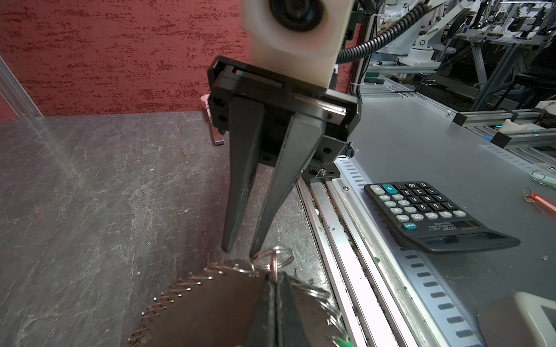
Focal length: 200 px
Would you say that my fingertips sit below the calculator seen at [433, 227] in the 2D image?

yes

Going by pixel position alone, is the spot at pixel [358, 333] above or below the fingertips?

below

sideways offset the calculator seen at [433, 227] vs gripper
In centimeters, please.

right: 20.9cm

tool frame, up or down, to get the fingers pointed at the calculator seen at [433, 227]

down

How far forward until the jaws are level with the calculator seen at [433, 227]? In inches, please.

5.3in

